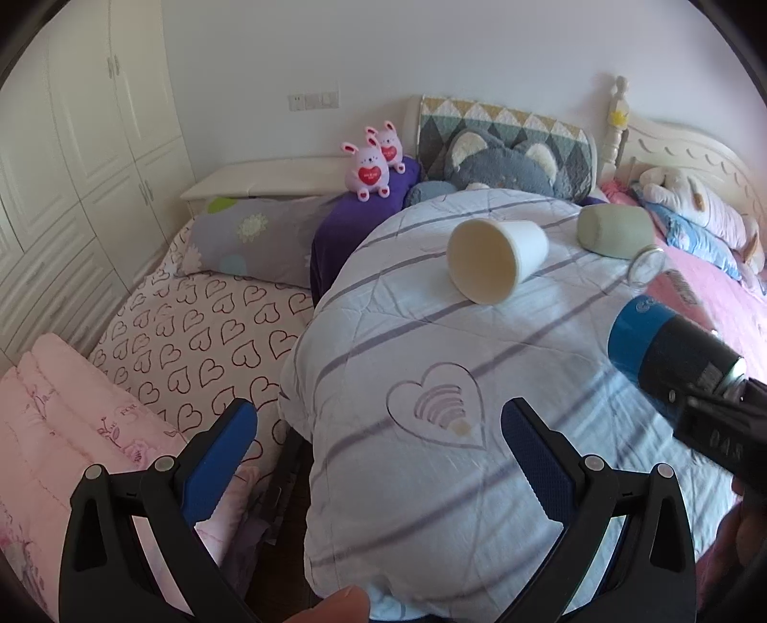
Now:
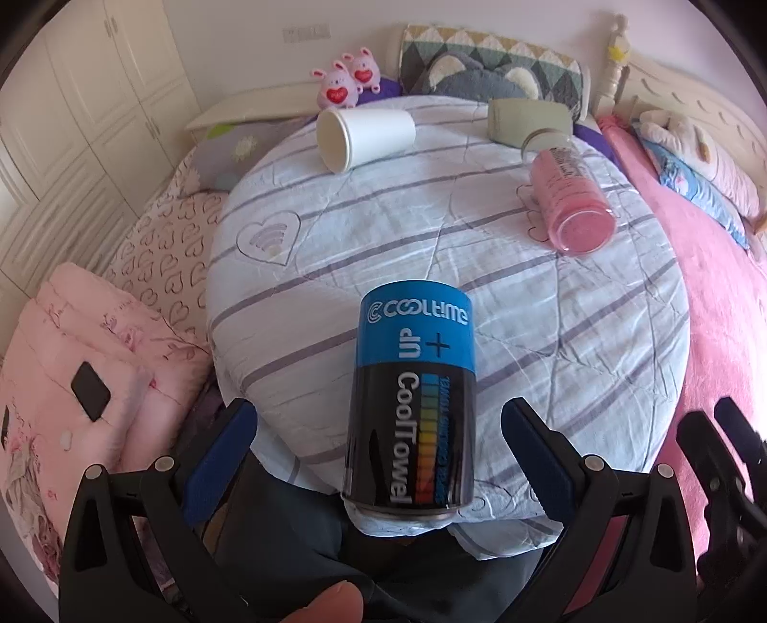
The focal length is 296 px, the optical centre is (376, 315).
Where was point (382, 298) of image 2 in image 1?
hidden
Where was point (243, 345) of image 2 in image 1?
[461, 560]
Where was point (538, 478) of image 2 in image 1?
on the gripper
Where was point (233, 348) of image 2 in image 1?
[442, 565]
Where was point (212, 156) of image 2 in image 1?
[214, 233]
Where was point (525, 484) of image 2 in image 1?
hidden
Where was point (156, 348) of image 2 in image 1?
hidden
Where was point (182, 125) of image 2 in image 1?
[176, 193]
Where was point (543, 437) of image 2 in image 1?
on the gripper
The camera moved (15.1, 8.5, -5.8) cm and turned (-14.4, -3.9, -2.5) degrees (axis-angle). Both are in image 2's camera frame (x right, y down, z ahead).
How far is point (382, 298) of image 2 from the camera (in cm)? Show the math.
Match in image 1: hidden, so can't triangulate
Depth ≈ 14.7 cm
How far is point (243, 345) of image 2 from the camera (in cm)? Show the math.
Match in image 1: (461, 560)
Lens distortion: too large to triangulate
Depth ≈ 20.4 cm
